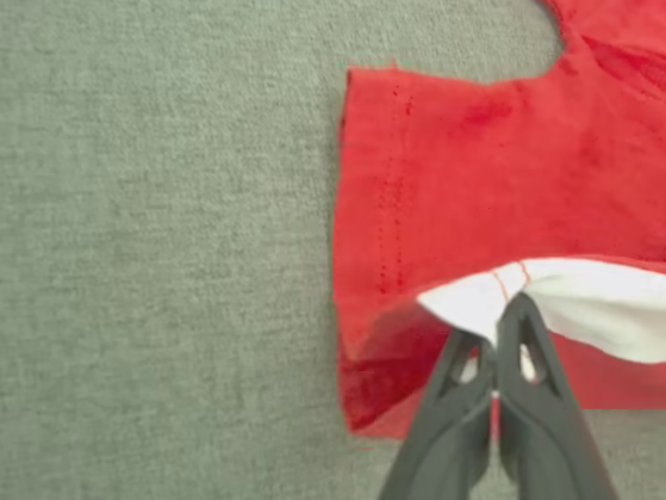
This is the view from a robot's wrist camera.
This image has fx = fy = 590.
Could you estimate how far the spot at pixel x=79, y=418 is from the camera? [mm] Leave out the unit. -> 132
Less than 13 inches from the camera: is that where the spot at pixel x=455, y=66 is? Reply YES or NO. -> YES
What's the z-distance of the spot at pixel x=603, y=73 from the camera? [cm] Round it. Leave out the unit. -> 19
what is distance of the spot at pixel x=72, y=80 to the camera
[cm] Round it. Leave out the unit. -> 15
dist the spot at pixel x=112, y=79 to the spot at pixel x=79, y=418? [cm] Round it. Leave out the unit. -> 8
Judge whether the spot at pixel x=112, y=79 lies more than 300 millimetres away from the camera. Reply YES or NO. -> NO
